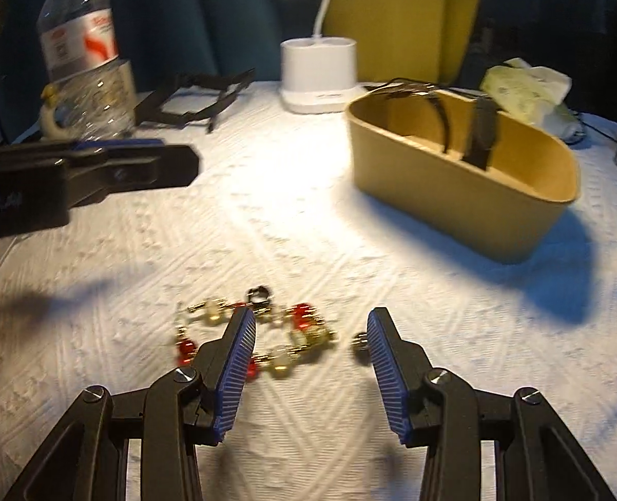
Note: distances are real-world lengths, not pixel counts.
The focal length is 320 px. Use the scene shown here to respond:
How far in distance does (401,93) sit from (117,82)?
238mm

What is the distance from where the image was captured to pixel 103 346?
13.8 cm

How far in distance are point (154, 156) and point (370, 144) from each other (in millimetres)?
126

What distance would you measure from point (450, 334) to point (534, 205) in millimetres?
78

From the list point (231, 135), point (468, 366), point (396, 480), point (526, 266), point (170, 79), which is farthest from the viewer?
point (170, 79)

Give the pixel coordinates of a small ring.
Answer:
(362, 341)

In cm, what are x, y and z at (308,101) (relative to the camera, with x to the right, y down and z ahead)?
(-0.1, -16.6, 32.4)

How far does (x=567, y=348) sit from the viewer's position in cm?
12.3

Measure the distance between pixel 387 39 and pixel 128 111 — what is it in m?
0.336

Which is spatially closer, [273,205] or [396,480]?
[396,480]

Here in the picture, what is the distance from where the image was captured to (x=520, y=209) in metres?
0.137

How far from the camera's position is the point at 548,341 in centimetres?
12.9

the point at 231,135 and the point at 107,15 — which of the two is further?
the point at 231,135

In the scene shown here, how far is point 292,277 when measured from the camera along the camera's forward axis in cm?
17.0

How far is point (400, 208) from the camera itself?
0.202 m

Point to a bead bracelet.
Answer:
[283, 339]

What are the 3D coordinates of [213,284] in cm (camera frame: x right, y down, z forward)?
(-5.2, 1.9, 16.8)

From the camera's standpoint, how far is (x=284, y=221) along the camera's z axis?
201 millimetres

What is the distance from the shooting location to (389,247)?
18.3 centimetres
